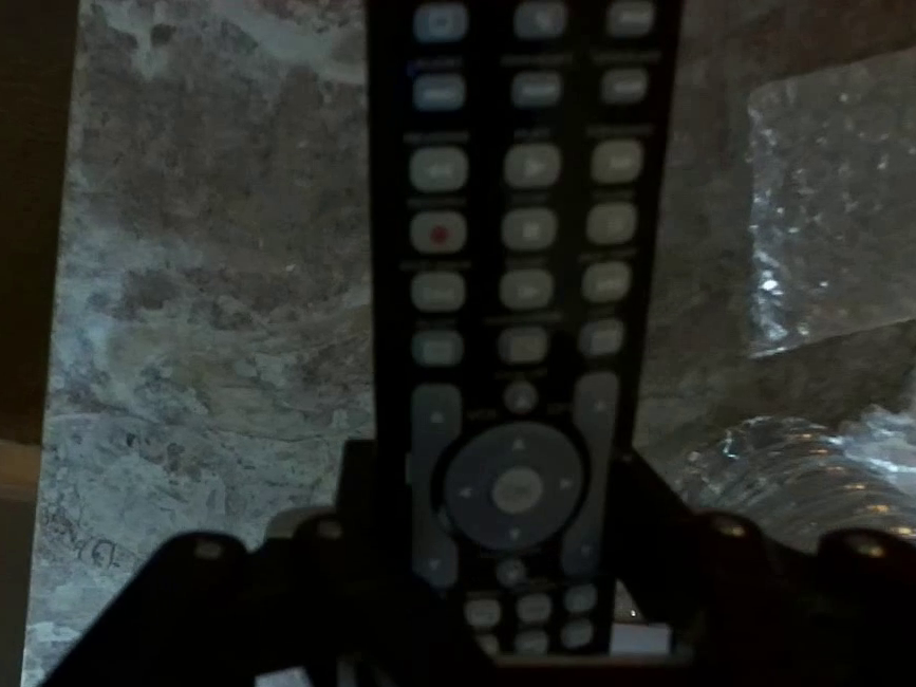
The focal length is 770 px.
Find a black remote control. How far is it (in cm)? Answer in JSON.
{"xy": [520, 88], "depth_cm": 11.6}
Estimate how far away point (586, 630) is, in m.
0.155
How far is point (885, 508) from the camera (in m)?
0.221
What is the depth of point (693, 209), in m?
0.228
